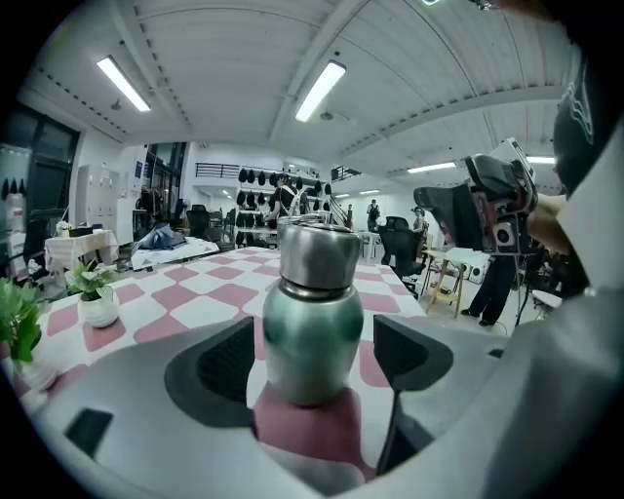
Please report how much more distance separates the camera from point (x=327, y=184) than from point (x=214, y=235). Measure in m. Roughly is fine.
0.8m
Tell me the distance between the camera and point (x=368, y=114). Measure in m. Roughly is fine.
1.9m
distance camera point (x=435, y=291)
Measure in m. Roughly is fine.
1.3m
